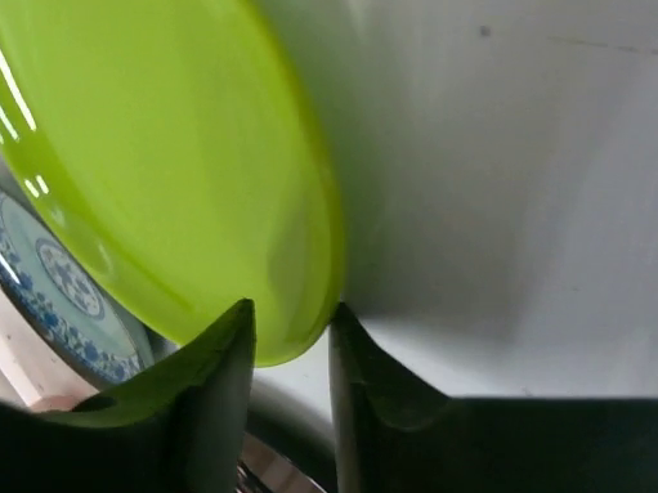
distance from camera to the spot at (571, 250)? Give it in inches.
The spot at (571, 250) sits about 3.9 inches away.
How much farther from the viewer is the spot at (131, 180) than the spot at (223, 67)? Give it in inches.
Just about 2.1 inches.
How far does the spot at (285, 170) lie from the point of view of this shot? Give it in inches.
It's roughly 4.9 inches from the lens.
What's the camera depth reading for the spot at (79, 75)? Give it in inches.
About 6.1 inches from the camera.
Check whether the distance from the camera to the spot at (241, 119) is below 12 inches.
yes
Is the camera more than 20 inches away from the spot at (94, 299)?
no
